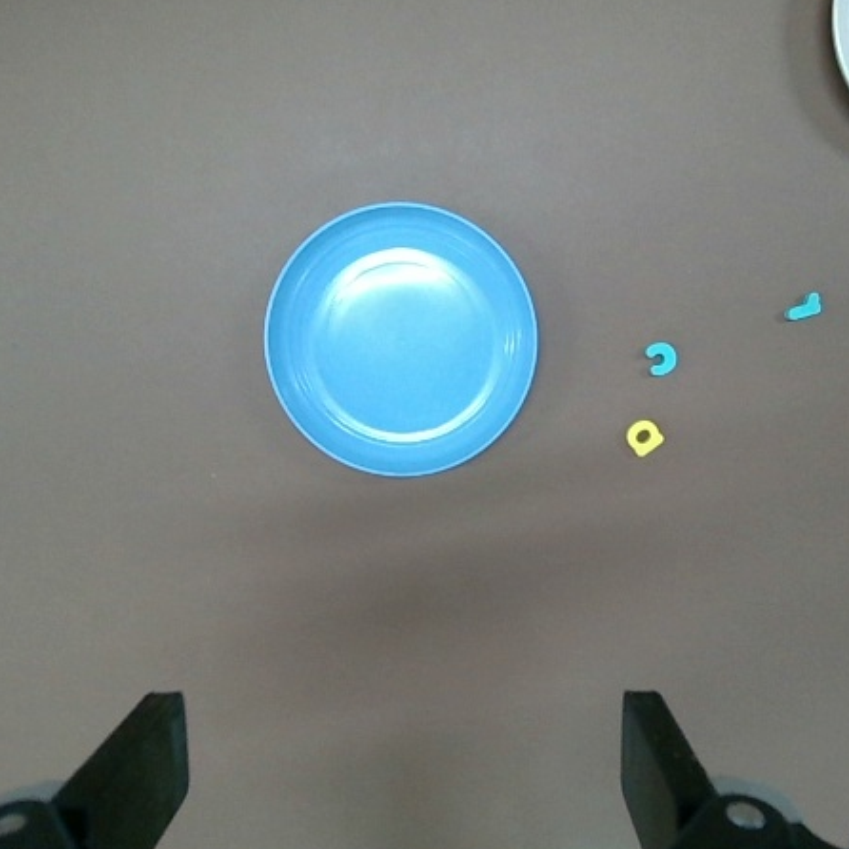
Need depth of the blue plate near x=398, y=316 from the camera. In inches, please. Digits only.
21.6
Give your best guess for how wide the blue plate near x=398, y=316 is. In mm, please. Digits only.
195
